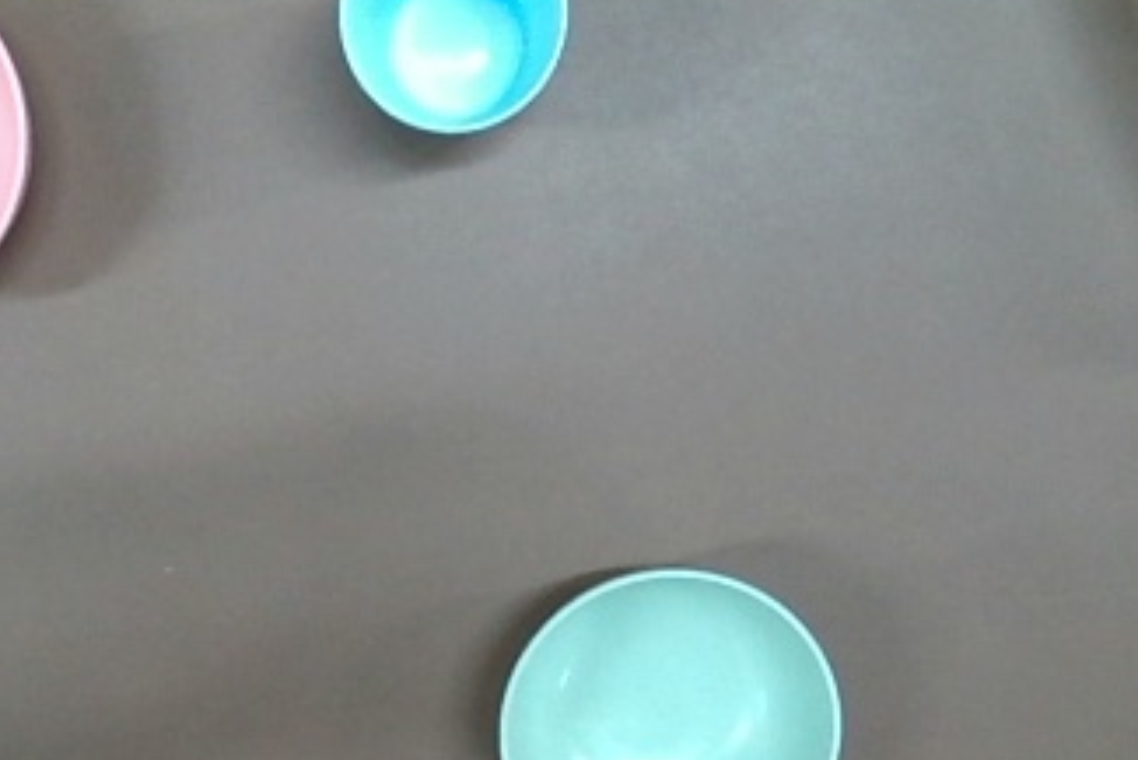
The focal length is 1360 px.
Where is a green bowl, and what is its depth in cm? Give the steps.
Pixel: (670, 705)
Edges: (502, 730), (838, 730)
Size in the image = 838 - 502 = 336 px
Real size ≈ 13.8 cm
Distance from the camera = focal length · real size / size in the image = 1360 · 13.8 / 336 = 55.9 cm
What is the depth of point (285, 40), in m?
0.531
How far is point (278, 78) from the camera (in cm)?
53.5
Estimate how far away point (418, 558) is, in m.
0.577
